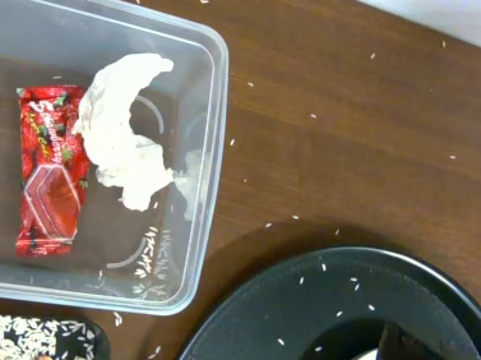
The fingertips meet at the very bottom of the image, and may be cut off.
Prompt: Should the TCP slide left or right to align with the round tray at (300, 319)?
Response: right

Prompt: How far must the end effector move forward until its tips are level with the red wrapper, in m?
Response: approx. 0.236 m

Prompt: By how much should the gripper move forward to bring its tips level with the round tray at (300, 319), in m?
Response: approx. 0.206 m

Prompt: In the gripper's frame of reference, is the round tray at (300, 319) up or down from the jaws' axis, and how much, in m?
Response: 0.183 m down

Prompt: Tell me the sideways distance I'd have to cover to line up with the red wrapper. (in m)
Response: 0.099 m to the left

